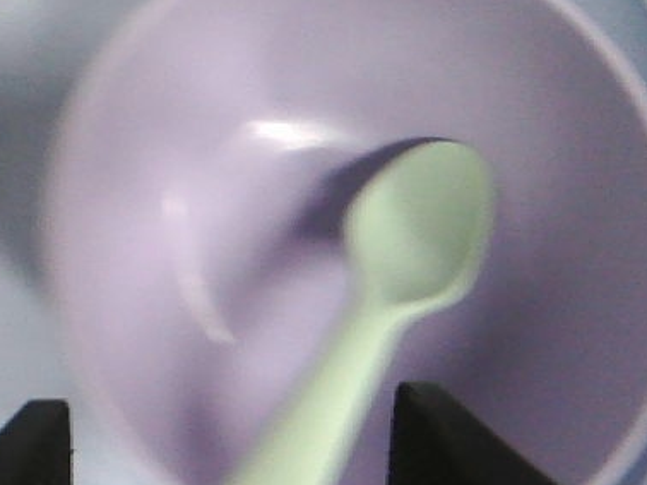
the bowl at (225, 125) camera depth = 22.8 centimeters.
fingertip-to-spoon at (420, 220) distance = 11.8 centimeters.
Hand cam up/down from the tool axis for the bowl at (225, 125) = Up.
